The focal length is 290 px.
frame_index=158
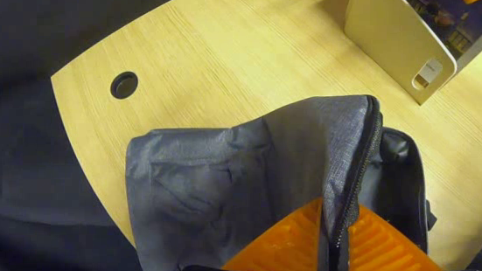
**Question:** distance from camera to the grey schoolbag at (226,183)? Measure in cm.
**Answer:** 39.2 centimetres.

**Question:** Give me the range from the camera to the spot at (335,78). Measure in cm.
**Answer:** 45.8 centimetres.

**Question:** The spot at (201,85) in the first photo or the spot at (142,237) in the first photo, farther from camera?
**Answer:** The spot at (201,85) in the first photo.

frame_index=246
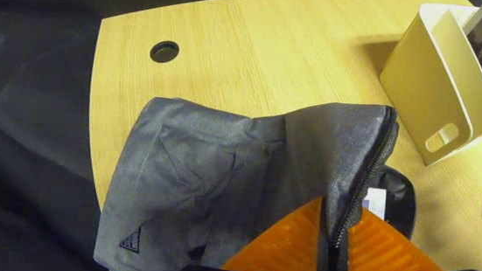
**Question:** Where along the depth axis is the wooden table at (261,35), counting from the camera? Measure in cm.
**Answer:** 54.6 centimetres.

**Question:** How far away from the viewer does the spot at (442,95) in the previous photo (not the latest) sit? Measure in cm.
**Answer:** 42.4 centimetres.

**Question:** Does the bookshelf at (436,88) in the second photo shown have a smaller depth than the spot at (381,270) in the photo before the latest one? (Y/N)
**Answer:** N.

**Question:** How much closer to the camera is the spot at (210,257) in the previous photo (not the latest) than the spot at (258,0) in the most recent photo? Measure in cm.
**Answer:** 24.0 centimetres.

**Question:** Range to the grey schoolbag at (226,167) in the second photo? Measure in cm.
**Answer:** 39.2 centimetres.

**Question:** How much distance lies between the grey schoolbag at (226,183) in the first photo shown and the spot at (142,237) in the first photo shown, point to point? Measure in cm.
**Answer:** 16.2 centimetres.

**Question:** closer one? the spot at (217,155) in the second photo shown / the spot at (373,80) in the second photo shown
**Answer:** The spot at (217,155) in the second photo shown.

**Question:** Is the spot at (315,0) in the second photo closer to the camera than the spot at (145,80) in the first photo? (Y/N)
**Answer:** N.

